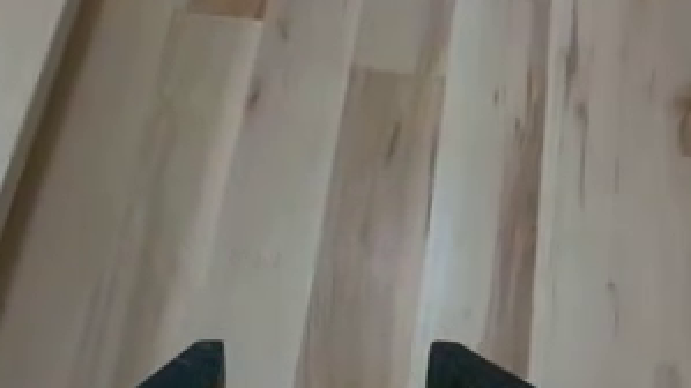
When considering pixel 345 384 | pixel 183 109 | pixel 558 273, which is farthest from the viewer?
pixel 183 109

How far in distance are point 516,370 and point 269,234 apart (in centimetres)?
11.2

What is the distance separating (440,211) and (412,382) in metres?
0.074

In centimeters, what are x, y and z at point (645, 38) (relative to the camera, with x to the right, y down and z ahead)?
(13.6, -7.1, 36.3)

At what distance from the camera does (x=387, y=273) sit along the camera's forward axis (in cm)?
30.7

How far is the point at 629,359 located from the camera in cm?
29.7

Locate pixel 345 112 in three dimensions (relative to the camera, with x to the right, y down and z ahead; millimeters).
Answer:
(-1, -36, 340)

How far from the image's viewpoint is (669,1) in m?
0.373

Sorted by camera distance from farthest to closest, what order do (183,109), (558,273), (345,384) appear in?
1. (183,109)
2. (558,273)
3. (345,384)

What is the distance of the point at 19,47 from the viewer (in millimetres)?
294

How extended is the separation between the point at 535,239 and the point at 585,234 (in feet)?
0.069

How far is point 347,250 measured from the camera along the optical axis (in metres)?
0.311

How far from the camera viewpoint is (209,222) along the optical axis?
314 mm

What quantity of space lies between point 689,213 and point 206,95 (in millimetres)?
212

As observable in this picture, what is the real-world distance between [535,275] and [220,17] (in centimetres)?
18.6

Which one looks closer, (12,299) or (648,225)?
(12,299)

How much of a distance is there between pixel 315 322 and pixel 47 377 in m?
0.109

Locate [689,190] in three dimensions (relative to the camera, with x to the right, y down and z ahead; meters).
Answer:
(0.143, -0.001, 0.330)

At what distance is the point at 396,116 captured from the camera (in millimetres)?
340

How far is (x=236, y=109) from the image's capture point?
0.338m

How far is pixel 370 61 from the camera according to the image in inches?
13.86

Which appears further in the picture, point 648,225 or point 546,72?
point 546,72

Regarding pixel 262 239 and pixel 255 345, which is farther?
pixel 262 239
